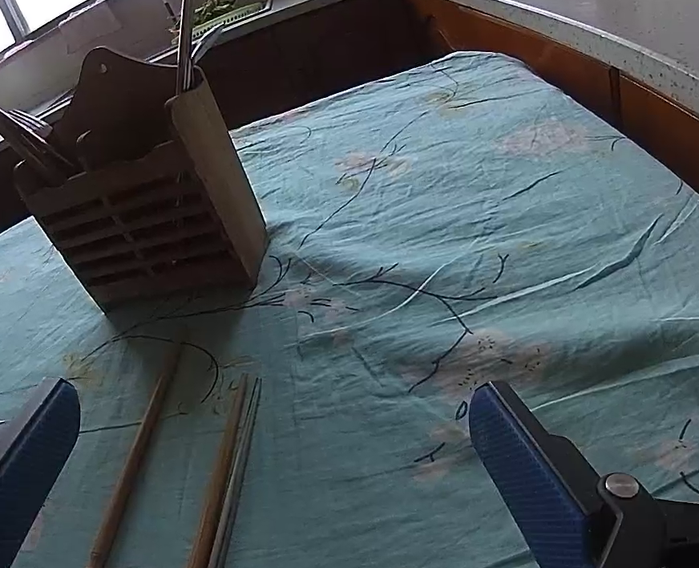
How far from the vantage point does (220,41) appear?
106.1cm

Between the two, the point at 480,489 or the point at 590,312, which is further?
the point at 590,312

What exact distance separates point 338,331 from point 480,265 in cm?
8.4

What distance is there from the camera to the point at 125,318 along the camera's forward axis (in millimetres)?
327

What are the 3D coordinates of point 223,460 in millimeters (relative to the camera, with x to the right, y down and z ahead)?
(-56, 83, 215)

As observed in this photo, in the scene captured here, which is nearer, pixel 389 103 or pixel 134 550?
pixel 134 550

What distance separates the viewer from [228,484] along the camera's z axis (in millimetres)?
204

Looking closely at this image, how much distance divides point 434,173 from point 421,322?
0.475 feet

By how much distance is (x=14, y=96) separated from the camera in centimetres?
150.4

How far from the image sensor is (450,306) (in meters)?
0.249

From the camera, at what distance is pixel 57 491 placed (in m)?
0.217

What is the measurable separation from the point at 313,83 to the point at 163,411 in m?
1.075

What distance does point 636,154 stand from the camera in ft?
0.963

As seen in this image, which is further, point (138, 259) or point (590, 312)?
point (138, 259)

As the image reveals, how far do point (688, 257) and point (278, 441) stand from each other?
0.741 ft

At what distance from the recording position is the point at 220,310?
1.000ft

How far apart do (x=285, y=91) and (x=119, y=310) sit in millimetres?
970

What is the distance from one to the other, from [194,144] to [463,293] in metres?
0.169

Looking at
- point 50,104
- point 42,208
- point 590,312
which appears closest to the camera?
point 590,312

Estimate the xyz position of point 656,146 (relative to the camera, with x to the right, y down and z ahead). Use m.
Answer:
(0.271, -0.109, 0.355)

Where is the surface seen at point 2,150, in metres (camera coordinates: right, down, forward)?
(-1.009, -0.381, 1.148)

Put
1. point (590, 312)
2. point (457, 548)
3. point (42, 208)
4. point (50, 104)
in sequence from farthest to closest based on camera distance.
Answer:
point (50, 104) > point (42, 208) > point (590, 312) > point (457, 548)

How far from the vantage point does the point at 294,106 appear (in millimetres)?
1189
